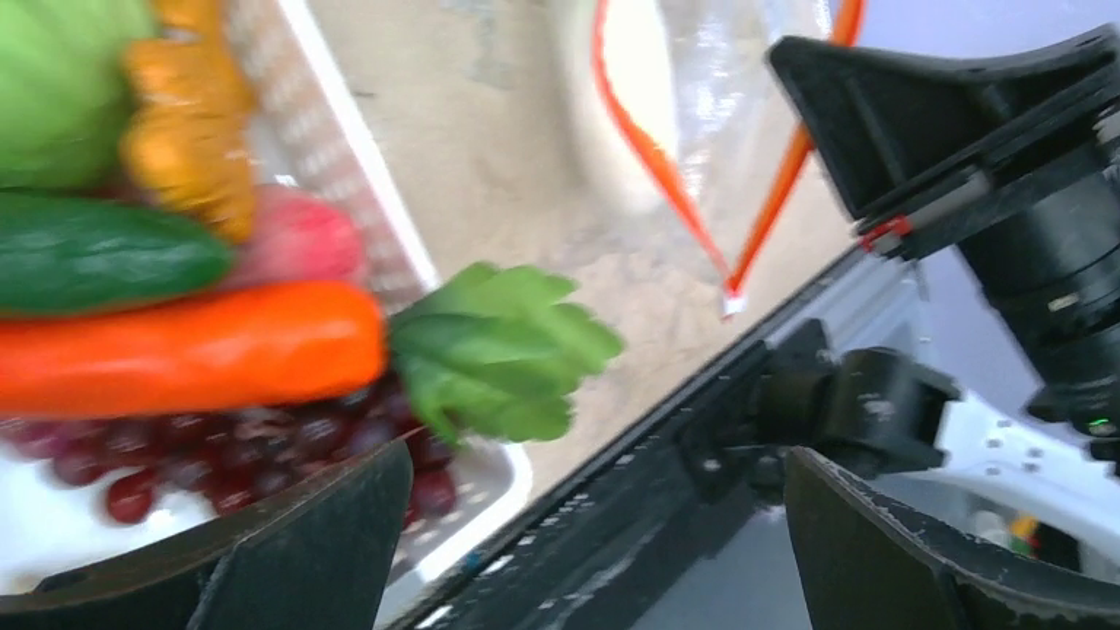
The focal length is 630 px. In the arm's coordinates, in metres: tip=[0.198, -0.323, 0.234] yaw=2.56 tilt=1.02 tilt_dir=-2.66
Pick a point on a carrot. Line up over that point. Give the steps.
Carrot: pixel (276, 343)
Where the gripper would land: (399, 410)
Error right in the image ≈ -0.047 m
Error up in the image ≈ 0.026 m
Image right, in the arm's axes = (cos(yaw), sin(yaw)) = (cos(2.56), sin(2.56)) = (-0.836, 0.549)
Image up, in the arm's axes = (-sin(yaw), cos(yaw)) = (-0.549, -0.836)
Move = error right × image right + error up × image up = -0.047 × (-0.836, 0.549) + 0.026 × (-0.549, -0.836) = (0.025, -0.048) m
New position = tip + move = (0.198, -0.323) + (0.025, -0.048) = (0.223, -0.371) m
Distance to move = √(0.025² + (-0.048)²) = 0.054 m
Lined up before moving (within 0.02 m)? 0.054 ≥ 0.02, so no
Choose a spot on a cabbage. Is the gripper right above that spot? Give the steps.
Cabbage: pixel (66, 101)
Where the gripper would land: (399, 410)
Error right in the image ≈ -0.101 m
Error up in the image ≈ 0.097 m
Image right, in the arm's axes = (cos(yaw), sin(yaw)) = (cos(2.56), sin(2.56)) = (-0.836, 0.549)
Image up, in the arm's axes = (-sin(yaw), cos(yaw)) = (-0.549, -0.836)
Move = error right × image right + error up × image up = -0.101 × (-0.836, 0.549) + 0.097 × (-0.549, -0.836) = (0.031, -0.137) m
New position = tip + move = (0.198, -0.323) + (0.031, -0.137) = (0.229, -0.460) m
Distance to move = √(0.031² + (-0.137)²) = 0.140 m
Lined up (within 0.02 m)? 0.140 ≥ 0.02, so no
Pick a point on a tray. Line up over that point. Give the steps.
Tray: pixel (315, 149)
Where the gripper would land: (399, 410)
Error right in the image ≈ -0.023 m
Error up in the image ≈ 0.109 m
Image right, in the arm's axes = (cos(yaw), sin(yaw)) = (cos(2.56), sin(2.56)) = (-0.836, 0.549)
Image up, in the arm's axes = (-sin(yaw), cos(yaw)) = (-0.549, -0.836)
Move = error right × image right + error up × image up = -0.023 × (-0.836, 0.549) + 0.109 × (-0.549, -0.836) = (-0.041, -0.104) m
New position = tip + move = (0.198, -0.323) + (-0.041, -0.104) = (0.157, -0.427) m
Distance to move = √((-0.041)² + (-0.104)²) = 0.112 m
Lined up before moving (within 0.02 m)? 0.112 ≥ 0.02, so no
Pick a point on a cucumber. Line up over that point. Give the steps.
Cucumber: pixel (101, 255)
Where the gripper would land: (399, 410)
Error right in the image ≈ -0.093 m
Error up in the image ≈ 0.050 m
Image right, in the arm's axes = (cos(yaw), sin(yaw)) = (cos(2.56), sin(2.56)) = (-0.836, 0.549)
Image up, in the arm's axes = (-sin(yaw), cos(yaw)) = (-0.549, -0.836)
Move = error right × image right + error up × image up = -0.093 × (-0.836, 0.549) + 0.050 × (-0.549, -0.836) = (0.050, -0.093) m
New position = tip + move = (0.198, -0.323) + (0.050, -0.093) = (0.248, -0.416) m
Distance to move = √(0.050² + (-0.093)²) = 0.106 m
Lined up before moving (within 0.02 m)? 0.106 ≥ 0.02, so no
